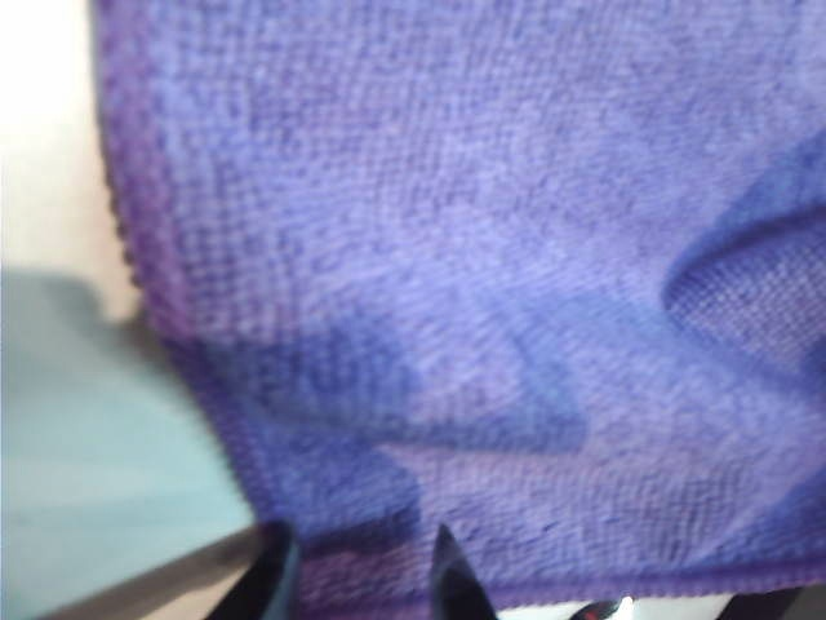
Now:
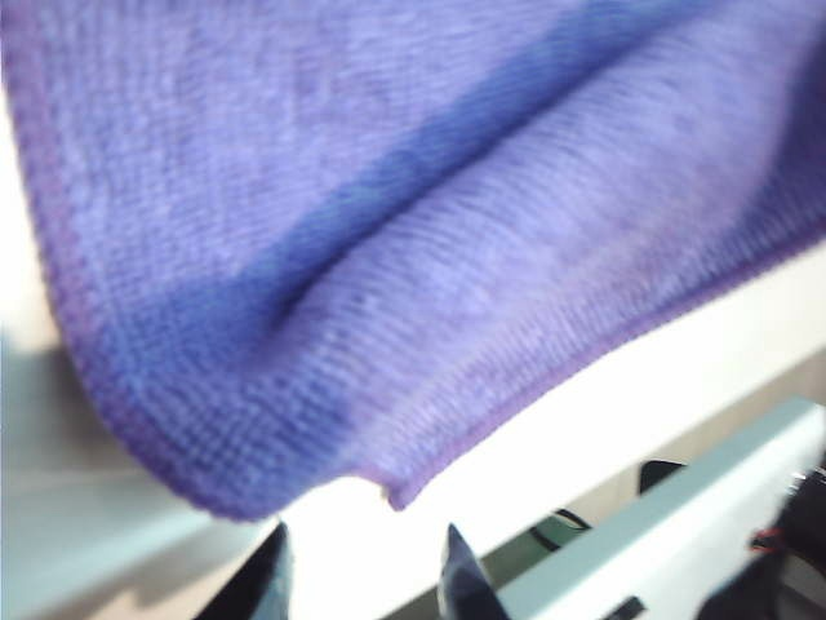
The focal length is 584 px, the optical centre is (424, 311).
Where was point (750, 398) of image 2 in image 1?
out of view
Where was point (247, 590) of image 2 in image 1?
on the gripper
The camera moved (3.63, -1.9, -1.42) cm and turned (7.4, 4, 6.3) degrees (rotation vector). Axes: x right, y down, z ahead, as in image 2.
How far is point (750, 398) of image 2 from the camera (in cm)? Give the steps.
In image 1: out of view, so can't triangulate
Depth ≈ 31.8 cm
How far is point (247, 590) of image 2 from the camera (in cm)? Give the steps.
In image 1: it moves with the camera, so can't triangulate
Depth ≈ 7.9 cm
